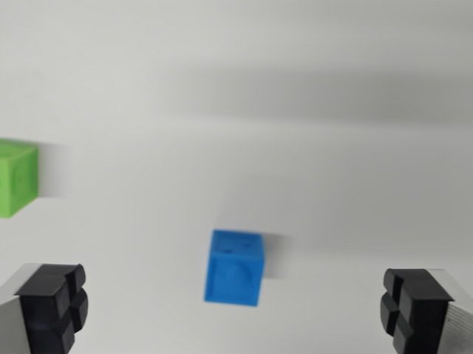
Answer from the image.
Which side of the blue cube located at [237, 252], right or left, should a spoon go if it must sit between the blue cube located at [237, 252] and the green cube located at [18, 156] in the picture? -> Left.
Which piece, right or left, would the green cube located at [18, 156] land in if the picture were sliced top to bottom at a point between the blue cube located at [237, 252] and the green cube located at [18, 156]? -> Left.
